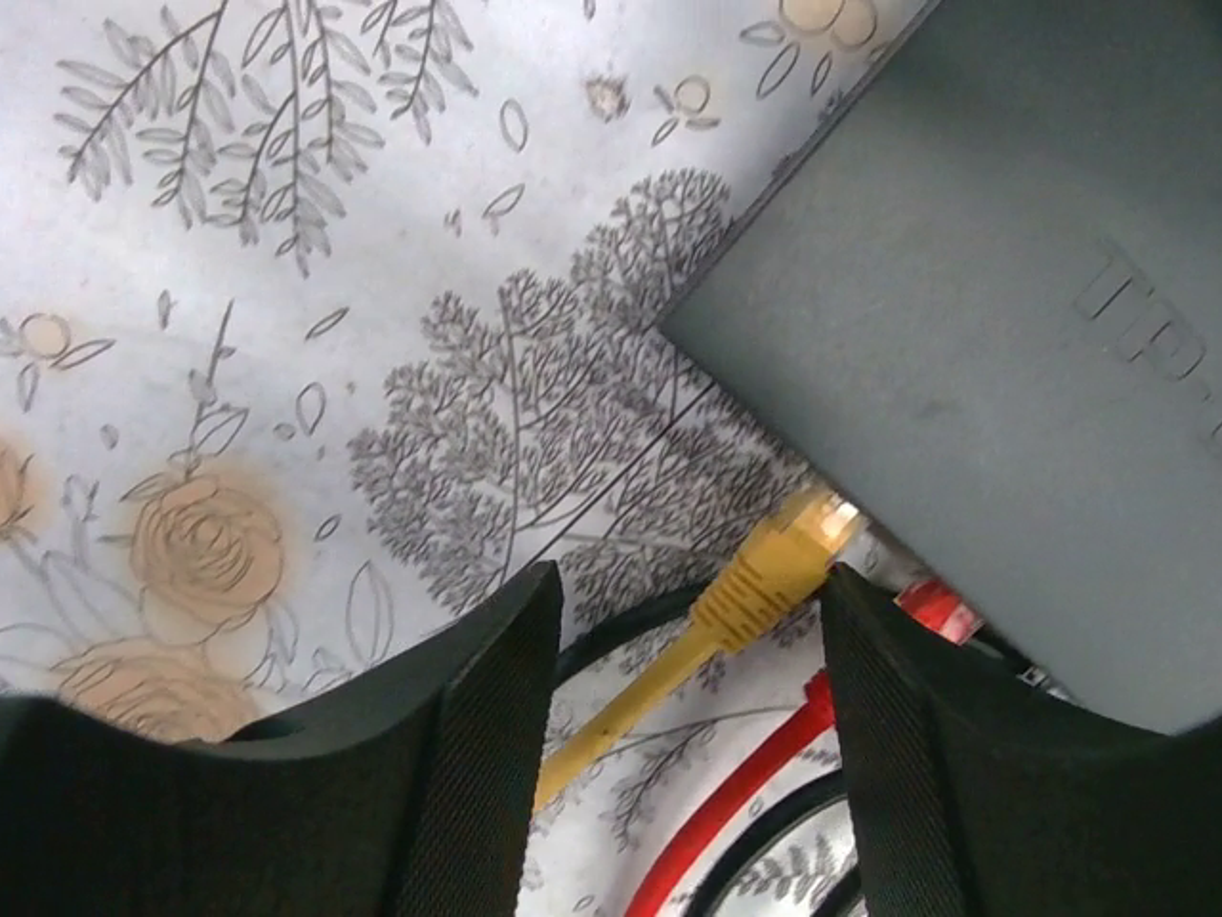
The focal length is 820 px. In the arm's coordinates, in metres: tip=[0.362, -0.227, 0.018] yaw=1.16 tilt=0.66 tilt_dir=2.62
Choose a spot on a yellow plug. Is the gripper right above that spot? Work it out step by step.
Yellow plug: pixel (772, 574)
Where the gripper would land: (694, 570)
Error right in the image ≈ 0.012 m
Error up in the image ≈ 0.003 m
Image right, in the arm's axes = (cos(yaw), sin(yaw)) = (cos(1.16), sin(1.16)) = (0.399, 0.917)
Image up, in the arm's axes = (-sin(yaw), cos(yaw)) = (-0.917, 0.399)
Move = error right · image right + error up · image up = 0.012 · (0.399, 0.917) + 0.003 · (-0.917, 0.399) = (0.002, 0.012) m
New position = tip + move = (0.362, -0.227) + (0.002, 0.012) = (0.364, -0.215) m
Length of the move = √(0.002² + 0.012²) = 0.012 m
Lined up (within 0.02 m)? 0.012 < 0.02, so yes
